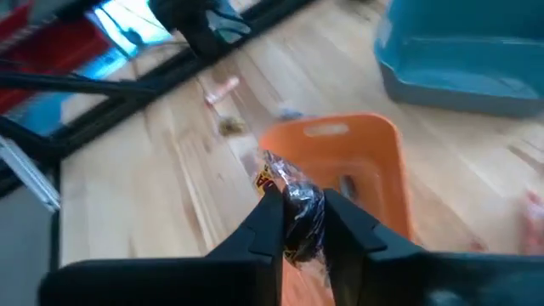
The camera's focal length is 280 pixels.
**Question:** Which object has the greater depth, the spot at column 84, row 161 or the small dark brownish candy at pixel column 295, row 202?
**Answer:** the spot at column 84, row 161

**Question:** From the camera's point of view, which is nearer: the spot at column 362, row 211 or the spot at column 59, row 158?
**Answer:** the spot at column 362, row 211

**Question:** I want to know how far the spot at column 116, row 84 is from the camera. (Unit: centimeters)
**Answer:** approx. 47.4 cm

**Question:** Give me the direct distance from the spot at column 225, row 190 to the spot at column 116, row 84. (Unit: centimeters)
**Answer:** approx. 28.5 cm

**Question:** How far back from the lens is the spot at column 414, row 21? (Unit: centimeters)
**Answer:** approx. 37.4 cm

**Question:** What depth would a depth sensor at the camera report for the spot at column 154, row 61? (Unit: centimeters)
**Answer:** approx. 58.3 cm

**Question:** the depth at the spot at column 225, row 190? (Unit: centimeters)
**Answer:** approx. 38.0 cm

